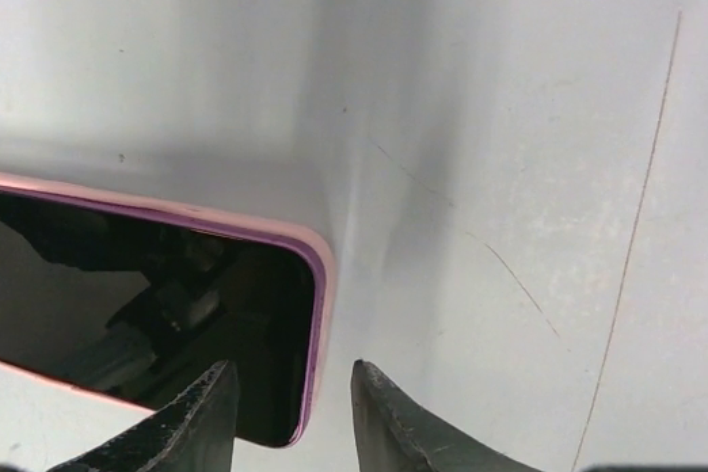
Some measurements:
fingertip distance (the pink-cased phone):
1.6 inches.
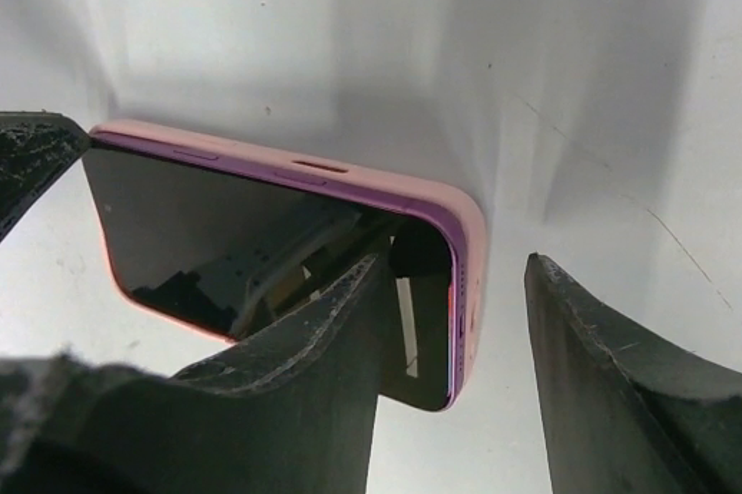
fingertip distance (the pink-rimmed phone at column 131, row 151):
4.7 inches.
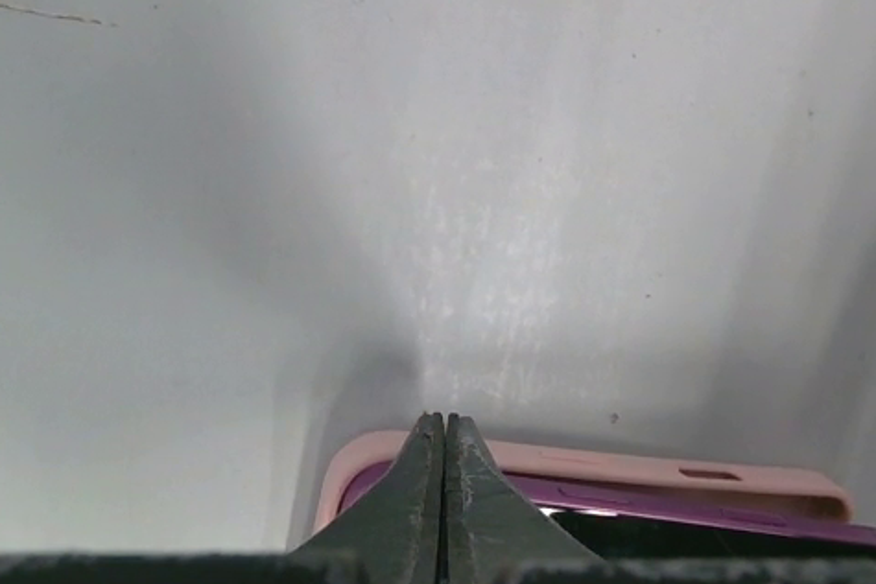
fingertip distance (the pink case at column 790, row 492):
4.2 inches.
